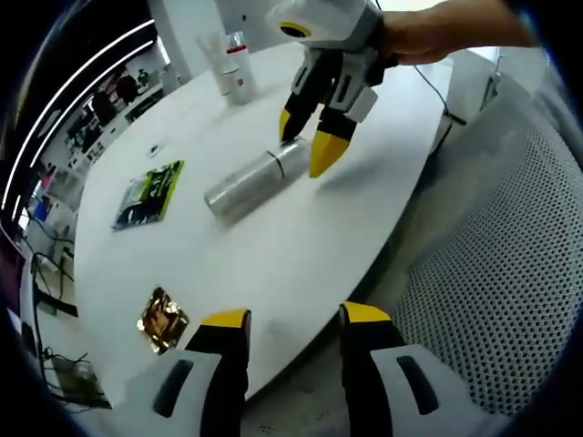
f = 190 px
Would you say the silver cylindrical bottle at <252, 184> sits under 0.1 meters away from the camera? Nope.
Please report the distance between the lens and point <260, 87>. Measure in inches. 15.5
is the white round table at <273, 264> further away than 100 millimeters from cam Yep.
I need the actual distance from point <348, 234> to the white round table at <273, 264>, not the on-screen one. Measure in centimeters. 6.9
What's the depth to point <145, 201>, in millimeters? 234
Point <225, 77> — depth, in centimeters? 28.6
